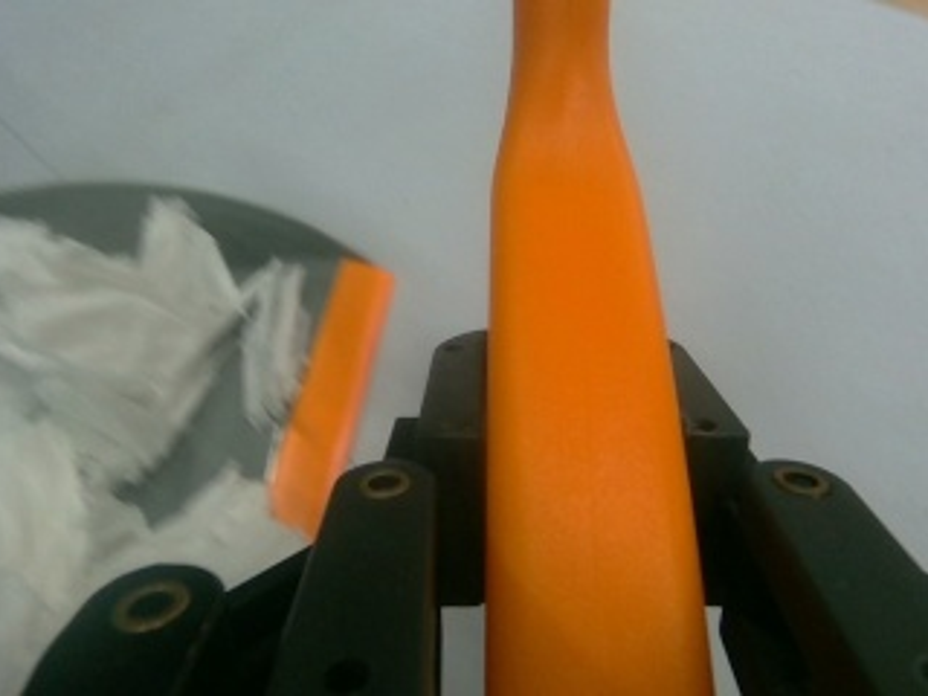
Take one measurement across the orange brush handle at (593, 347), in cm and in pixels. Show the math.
Physical size: about 2.3 cm
Endpoints: (491, 347), (665, 347)
Size in pixels = 665 - 491 = 174 px
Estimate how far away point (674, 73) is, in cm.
25.8
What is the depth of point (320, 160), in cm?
24.0
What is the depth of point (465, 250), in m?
0.21
